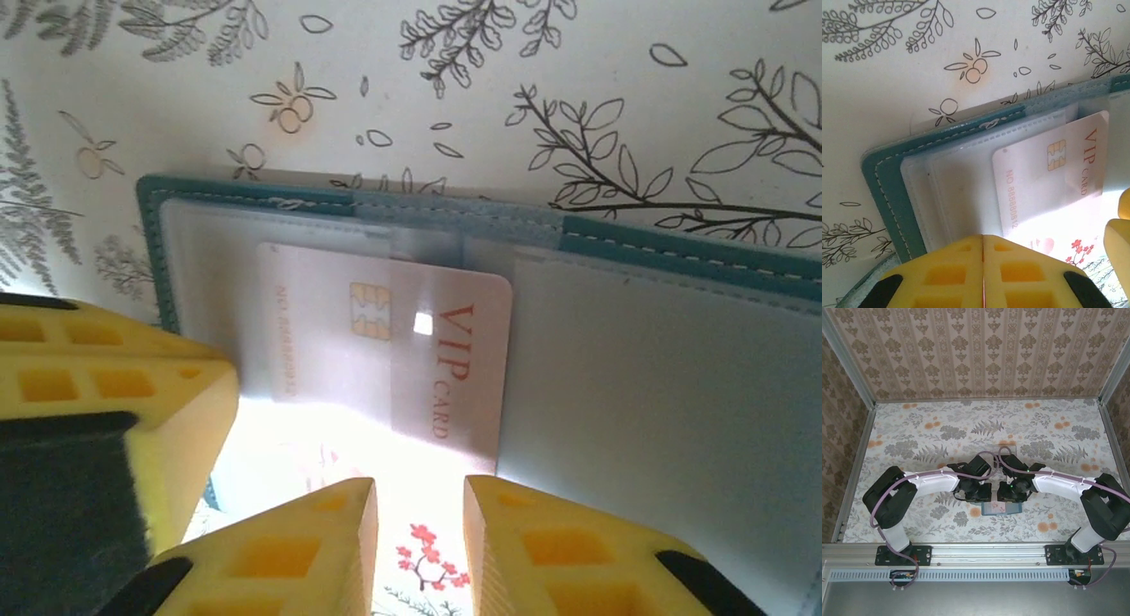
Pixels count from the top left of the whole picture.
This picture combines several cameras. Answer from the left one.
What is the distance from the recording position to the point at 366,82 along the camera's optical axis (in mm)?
94

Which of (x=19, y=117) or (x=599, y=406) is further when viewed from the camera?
(x=19, y=117)

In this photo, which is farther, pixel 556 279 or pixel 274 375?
pixel 274 375

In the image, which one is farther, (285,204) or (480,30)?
(285,204)

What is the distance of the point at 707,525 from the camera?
0.295ft

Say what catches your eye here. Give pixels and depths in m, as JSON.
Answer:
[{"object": "pale pinkish VIP credit card", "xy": [450, 372], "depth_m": 0.100}]

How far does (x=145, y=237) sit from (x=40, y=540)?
73mm

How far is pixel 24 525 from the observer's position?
73 mm

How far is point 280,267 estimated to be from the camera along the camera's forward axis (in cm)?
10.7

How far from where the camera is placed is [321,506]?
0.256ft

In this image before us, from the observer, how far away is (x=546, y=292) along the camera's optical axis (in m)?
0.088

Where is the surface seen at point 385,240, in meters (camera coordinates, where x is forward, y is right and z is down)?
(0.096, -0.006, -0.013)

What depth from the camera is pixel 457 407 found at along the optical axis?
0.102 meters

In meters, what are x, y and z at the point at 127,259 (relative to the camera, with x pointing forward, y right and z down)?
(0.136, -0.079, -0.013)

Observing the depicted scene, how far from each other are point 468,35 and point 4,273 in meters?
0.165

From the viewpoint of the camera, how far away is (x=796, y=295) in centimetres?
7.6

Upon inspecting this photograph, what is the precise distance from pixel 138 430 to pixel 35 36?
10.4cm

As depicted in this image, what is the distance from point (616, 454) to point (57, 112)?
15.3 cm
